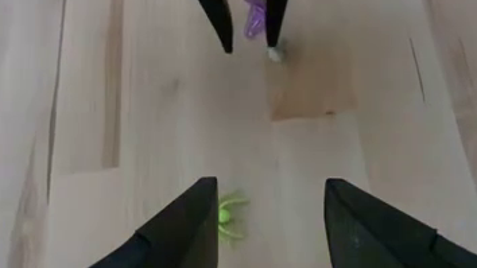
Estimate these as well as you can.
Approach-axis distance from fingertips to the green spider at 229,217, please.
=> ~9.2 cm.
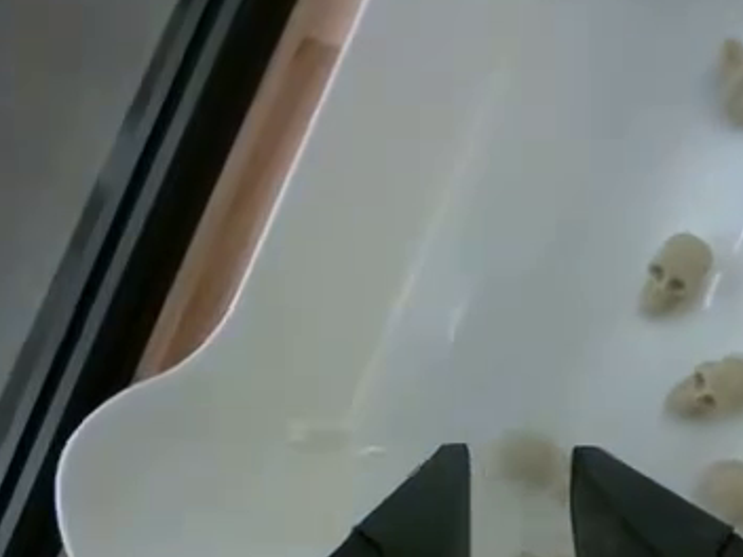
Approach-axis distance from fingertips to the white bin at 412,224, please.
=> ~8.2 cm.
